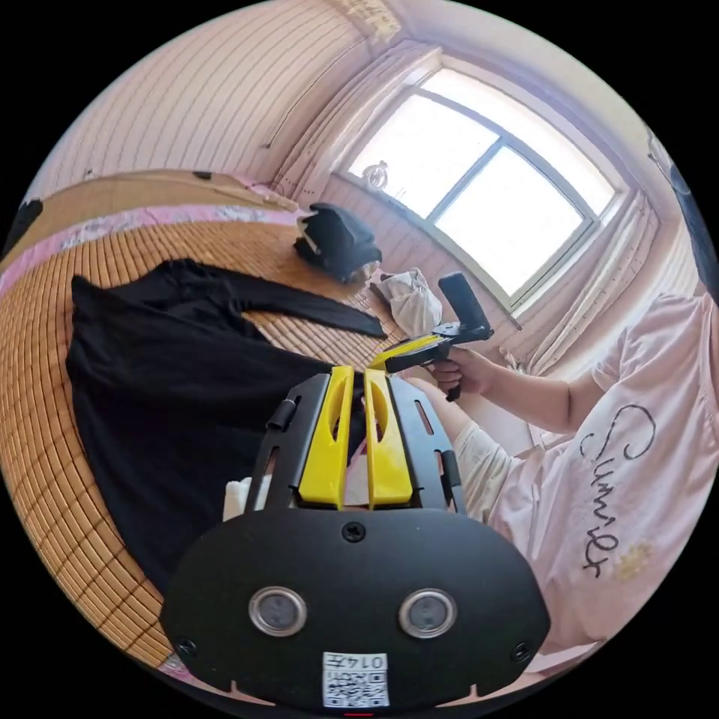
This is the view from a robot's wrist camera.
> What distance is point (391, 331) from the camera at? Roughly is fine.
74 cm.
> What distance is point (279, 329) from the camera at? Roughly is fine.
43 cm.
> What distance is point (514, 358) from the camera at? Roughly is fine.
161 cm.
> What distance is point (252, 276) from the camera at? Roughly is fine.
48 cm.
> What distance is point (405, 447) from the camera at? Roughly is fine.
8 cm.
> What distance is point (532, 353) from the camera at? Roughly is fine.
153 cm.
